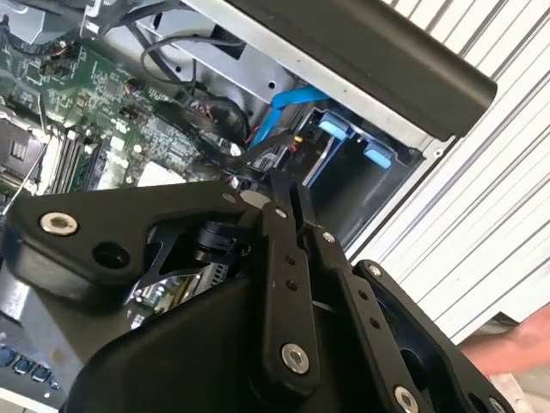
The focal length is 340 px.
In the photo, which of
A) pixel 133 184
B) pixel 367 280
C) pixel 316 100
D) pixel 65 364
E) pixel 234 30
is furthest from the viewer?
pixel 133 184

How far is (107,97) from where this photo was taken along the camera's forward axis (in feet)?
1.120

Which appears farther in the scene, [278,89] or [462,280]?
[462,280]

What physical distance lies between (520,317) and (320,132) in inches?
23.12

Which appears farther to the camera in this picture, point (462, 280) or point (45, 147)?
point (462, 280)

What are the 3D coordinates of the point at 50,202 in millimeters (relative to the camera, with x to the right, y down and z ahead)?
(-49, -1, 74)

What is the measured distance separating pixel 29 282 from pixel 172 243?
37mm

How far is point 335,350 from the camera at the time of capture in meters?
0.081

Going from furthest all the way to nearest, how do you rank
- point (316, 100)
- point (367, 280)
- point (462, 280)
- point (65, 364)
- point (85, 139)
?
point (462, 280)
point (85, 139)
point (316, 100)
point (367, 280)
point (65, 364)

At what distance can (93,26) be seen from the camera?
183 millimetres

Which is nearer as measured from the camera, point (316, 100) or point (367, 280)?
point (367, 280)

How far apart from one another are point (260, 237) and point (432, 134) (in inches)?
4.86

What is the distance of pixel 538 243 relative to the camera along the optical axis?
381mm

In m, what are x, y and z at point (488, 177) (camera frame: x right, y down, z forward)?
(0.224, -0.029, 0.352)

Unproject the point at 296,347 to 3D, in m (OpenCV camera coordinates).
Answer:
(0.005, 0.028, 0.068)

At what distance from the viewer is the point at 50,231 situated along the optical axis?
67 mm

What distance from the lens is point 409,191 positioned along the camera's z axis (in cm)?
19.9

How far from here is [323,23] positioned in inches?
6.31

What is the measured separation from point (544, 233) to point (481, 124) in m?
0.155

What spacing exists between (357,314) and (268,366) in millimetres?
33

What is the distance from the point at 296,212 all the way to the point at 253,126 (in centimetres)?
22.3

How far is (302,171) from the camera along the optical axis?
8.46 inches

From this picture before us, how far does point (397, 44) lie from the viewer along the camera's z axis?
16.3 cm
